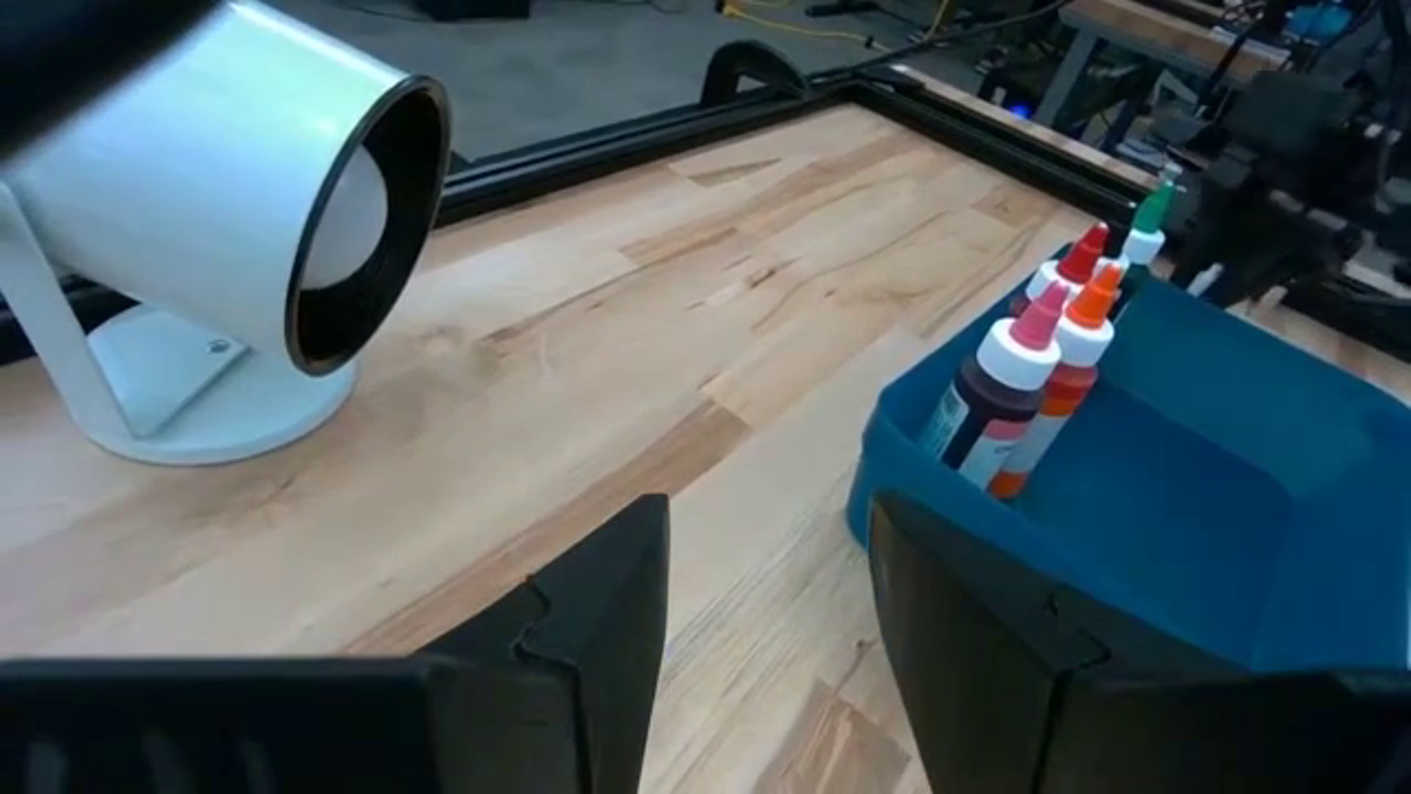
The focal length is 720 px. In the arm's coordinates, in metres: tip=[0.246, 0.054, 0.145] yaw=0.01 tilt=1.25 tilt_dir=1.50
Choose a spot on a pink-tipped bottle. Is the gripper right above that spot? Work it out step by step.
Pink-tipped bottle: pixel (993, 400)
Where the gripper would land: below the picture
Gap right in the picture: about 0.114 m
Gap up in the picture: about 0.139 m
Picture right, in the arm's axes = (cos(yaw), sin(yaw)) = (cos(0.01), sin(0.01)) = (1.000, 0.010)
Picture up, in the arm's axes = (-sin(yaw), cos(yaw)) = (-0.010, 1.000)
Move = gap right * picture right + gap up * picture up = 0.114 * (1.000, 0.010) + 0.139 * (-0.010, 1.000) = (0.113, 0.140) m
Target = tip + move = (0.246, 0.054) + (0.113, 0.140) = (0.359, 0.194) m
Distance to move = sqrt(0.113^2 + 0.140^2) = 0.180 m
Lined up (within 0.02 m)? 0.180 >= 0.02, so no
